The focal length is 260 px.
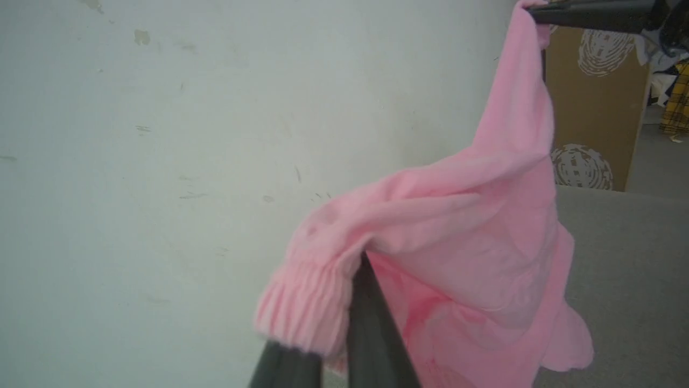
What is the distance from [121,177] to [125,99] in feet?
0.30

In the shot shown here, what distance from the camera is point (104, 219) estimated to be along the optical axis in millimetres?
308

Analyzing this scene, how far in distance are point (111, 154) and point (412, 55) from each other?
0.52m

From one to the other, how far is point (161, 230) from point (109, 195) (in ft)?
0.23

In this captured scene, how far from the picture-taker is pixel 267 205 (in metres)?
0.42

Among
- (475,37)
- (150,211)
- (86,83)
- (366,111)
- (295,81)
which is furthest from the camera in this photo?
(475,37)

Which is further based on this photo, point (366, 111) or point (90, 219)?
point (366, 111)

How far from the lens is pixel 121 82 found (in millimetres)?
297

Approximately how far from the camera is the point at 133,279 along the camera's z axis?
33.4 centimetres

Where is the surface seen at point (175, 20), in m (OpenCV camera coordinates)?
(-0.206, -0.205, 0.316)

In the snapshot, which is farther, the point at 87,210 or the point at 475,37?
the point at 475,37

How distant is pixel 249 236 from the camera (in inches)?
16.13

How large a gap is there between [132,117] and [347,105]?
313mm

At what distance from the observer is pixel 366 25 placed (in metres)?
0.46

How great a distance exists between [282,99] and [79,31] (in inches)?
9.38

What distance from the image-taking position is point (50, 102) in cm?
26.4

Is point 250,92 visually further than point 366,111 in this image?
No

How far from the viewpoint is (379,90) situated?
19.71 inches

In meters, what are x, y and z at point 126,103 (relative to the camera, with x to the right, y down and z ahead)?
(-0.254, -0.098, 0.302)

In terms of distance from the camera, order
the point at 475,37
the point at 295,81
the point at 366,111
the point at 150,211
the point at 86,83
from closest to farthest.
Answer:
the point at 86,83 → the point at 150,211 → the point at 295,81 → the point at 366,111 → the point at 475,37

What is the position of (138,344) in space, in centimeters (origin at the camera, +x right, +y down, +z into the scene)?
(-27.8, 21.5, 34.7)

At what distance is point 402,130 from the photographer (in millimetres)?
545

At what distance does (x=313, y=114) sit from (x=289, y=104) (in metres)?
0.04
